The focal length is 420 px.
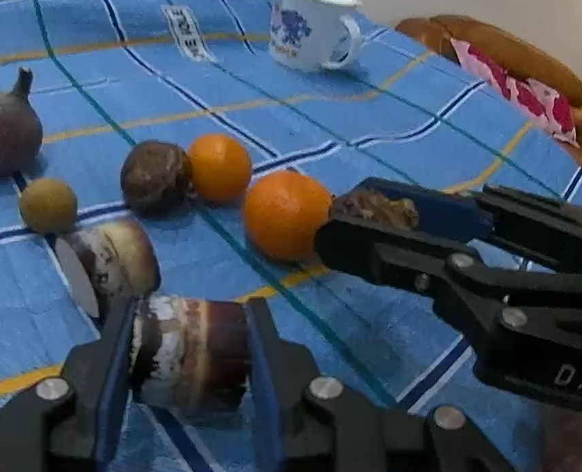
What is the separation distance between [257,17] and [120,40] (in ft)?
0.638

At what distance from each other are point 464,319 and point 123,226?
0.119 m

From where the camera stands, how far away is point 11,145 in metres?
0.171

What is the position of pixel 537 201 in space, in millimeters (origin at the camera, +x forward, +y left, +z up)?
(171, -118, 13)

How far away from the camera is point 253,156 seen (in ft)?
0.866

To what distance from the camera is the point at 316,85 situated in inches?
16.50

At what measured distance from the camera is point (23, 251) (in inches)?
6.08

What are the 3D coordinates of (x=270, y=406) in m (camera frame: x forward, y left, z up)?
(0.081, 0.003, -0.035)

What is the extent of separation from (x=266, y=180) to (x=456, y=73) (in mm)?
376

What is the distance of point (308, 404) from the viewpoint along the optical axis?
7.9 cm

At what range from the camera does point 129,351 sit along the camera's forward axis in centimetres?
9.5

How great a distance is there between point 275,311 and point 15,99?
0.560ft

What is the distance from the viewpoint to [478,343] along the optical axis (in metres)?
0.093

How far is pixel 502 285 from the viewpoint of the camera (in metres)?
0.101

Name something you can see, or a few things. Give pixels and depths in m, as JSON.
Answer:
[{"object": "blue checked desk", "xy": [337, 95], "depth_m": 0.412}, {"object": "banded brown-and-white fruit", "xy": [192, 355], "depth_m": 0.101}]

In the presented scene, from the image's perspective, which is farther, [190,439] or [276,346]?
[190,439]

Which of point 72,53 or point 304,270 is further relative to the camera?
point 72,53

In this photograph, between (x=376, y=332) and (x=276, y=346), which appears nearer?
(x=276, y=346)
